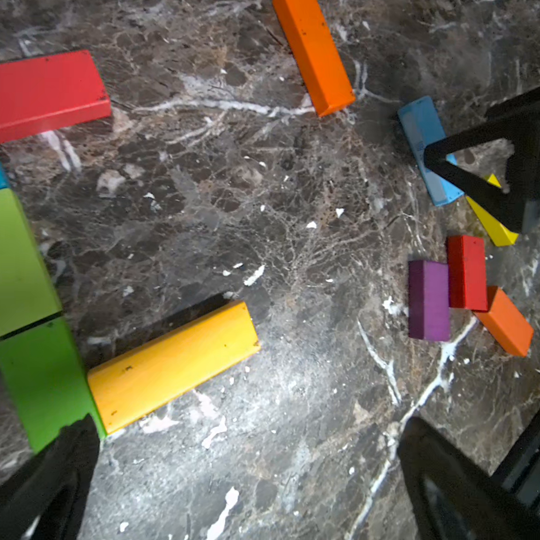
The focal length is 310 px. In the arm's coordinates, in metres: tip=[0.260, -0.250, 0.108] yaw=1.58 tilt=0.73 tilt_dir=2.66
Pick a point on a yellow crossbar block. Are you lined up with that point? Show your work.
Yellow crossbar block: at (147, 376)
Spot straight below the gripper: (186, 379)
Error right in the picture ≈ -0.021 m
Error up in the picture ≈ 0.003 m
Picture right, in the arm's axes = (cos(yaw), sin(yaw)) = (cos(1.58), sin(1.58)) = (-0.009, 1.000)
Picture up, in the arm's axes = (-sin(yaw), cos(yaw)) = (-1.000, -0.009)
Move = error right × picture right + error up × picture up = -0.021 × (-0.009, 1.000) + 0.003 × (-1.000, -0.009) = (-0.003, -0.021) m
Target = tip + move = (0.260, -0.250) + (-0.003, -0.021) = (0.257, -0.271) m
Length of the move = √((-0.003)² + (-0.021)²) = 0.021 m
Lined up (within 0.02 m)? 0.021 ≥ 0.02, so no
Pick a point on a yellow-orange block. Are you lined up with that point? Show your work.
Yellow-orange block: at (322, 72)
Spot straight below the gripper: (186, 379)
Error right in the picture ≈ 0.093 m
Error up in the picture ≈ 0.195 m
Picture right, in the arm's axes = (cos(yaw), sin(yaw)) = (cos(1.58), sin(1.58)) = (-0.009, 1.000)
Picture up, in the arm's axes = (-sin(yaw), cos(yaw)) = (-1.000, -0.009)
Move = error right × picture right + error up × picture up = 0.093 × (-0.009, 1.000) + 0.195 × (-1.000, -0.009) = (-0.196, 0.091) m
Target = tip + move = (0.260, -0.250) + (-0.196, 0.091) = (0.064, -0.159) m
Length of the move = √((-0.196)² + 0.091²) = 0.216 m
Lined up (within 0.02 m)? 0.216 ≥ 0.02, so no
